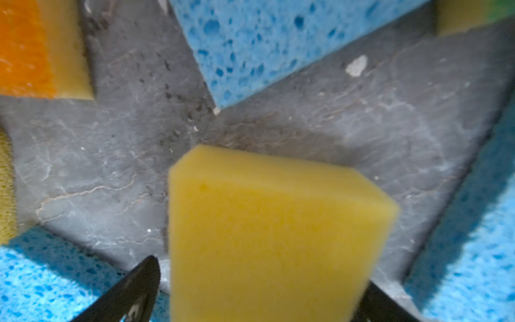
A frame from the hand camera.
Operator: With the light blue sponge @ 253,40 as the goal, is the required motion of the thick yellow sponge @ 43,64 to the left or to the right in the image?
1: right
2: left
Robot: 1: right
Operator: Would the fingertips stop short of the thick yellow sponge @ 43,64 with the gripper advancing 20 millimeters?
1: No
2: Yes
Robot: 1: No
Operator: up or down in the image to move the gripper toward the light blue sponge @ 253,40?
1: down
2: up
Robot: 2: up
